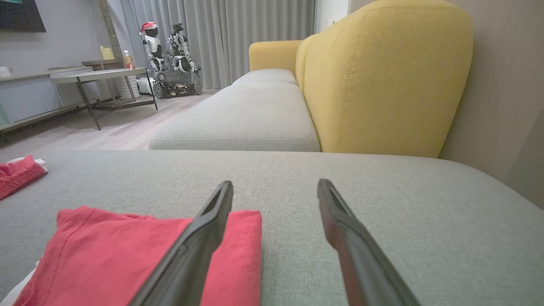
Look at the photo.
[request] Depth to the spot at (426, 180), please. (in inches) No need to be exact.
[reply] roughly 13 inches
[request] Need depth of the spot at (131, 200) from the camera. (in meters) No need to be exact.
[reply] roughly 0.30 meters
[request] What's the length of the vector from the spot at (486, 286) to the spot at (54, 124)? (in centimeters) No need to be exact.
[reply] roughly 315 centimeters
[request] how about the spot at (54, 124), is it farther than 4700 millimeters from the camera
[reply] no
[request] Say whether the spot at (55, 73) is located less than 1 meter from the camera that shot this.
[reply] no
